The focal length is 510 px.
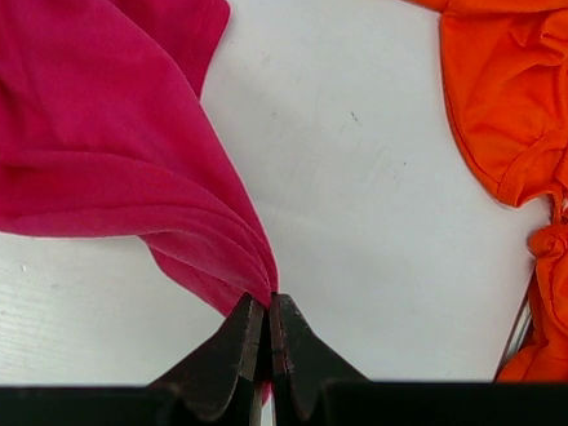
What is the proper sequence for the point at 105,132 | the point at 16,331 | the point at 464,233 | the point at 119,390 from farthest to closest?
the point at 464,233 → the point at 16,331 → the point at 105,132 → the point at 119,390

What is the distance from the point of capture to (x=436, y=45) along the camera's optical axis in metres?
0.343

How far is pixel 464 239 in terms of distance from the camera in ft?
1.186

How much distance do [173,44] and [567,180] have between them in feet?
0.948

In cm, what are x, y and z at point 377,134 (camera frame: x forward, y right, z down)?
(33.4, 6.0, -5.0)

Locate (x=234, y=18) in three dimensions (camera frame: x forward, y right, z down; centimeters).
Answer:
(29.8, -2.9, -11.3)

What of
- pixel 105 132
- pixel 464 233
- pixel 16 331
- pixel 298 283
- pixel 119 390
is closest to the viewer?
pixel 119 390

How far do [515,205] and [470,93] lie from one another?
82 millimetres

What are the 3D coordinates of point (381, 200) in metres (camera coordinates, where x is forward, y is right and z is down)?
(0.338, 0.064, -0.008)

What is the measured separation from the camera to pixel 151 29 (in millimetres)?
280

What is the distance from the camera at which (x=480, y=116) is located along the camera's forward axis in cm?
34.8

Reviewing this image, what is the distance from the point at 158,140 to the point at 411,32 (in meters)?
0.189

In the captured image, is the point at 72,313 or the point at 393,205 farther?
the point at 393,205

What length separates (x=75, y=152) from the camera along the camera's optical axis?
0.238 m

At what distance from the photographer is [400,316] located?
0.349m

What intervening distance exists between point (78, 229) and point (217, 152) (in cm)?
7.7

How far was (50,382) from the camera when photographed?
0.917 ft

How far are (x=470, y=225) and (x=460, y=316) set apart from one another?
6.6 centimetres

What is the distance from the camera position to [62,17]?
0.243 meters

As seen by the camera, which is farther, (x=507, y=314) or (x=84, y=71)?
(x=507, y=314)

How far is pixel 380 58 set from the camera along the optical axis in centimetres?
33.0

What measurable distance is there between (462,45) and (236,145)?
0.163 metres

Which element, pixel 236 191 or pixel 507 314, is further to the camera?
pixel 507 314
